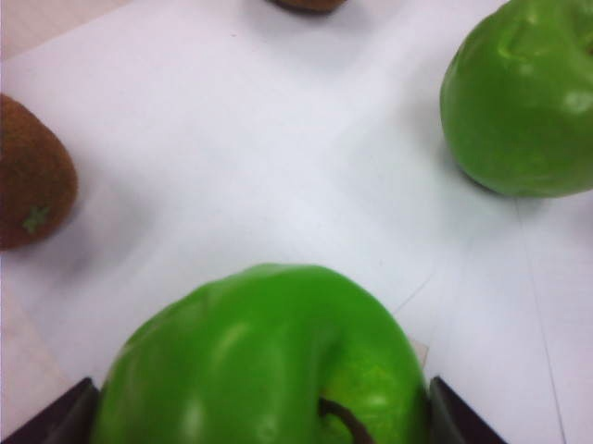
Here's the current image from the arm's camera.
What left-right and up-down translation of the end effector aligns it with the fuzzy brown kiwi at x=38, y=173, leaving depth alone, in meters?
The move is 0.077 m left and 0.024 m up.
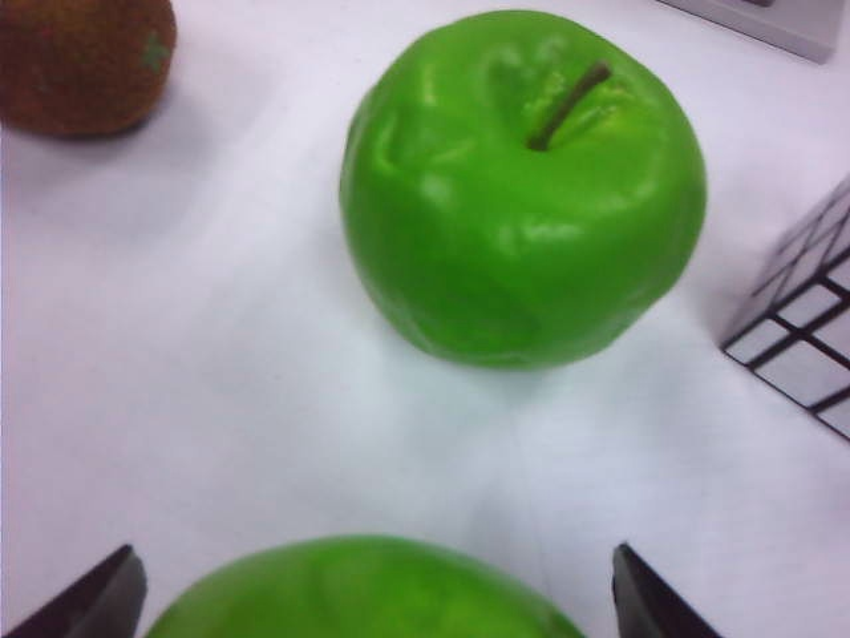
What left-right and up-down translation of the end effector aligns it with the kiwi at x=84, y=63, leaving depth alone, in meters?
The move is 0.082 m left and 0.056 m up.
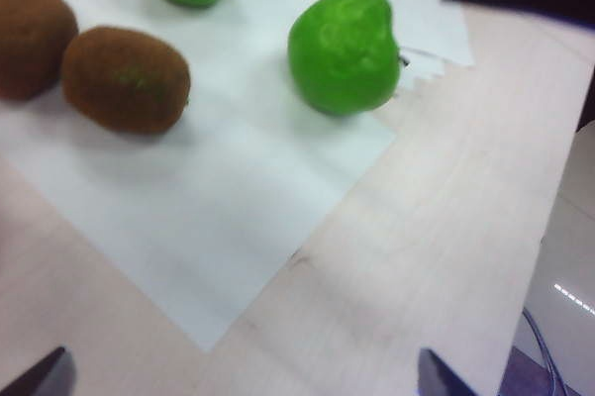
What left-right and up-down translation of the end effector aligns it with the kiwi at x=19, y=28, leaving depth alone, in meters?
The move is 0.133 m left and 0.032 m up.
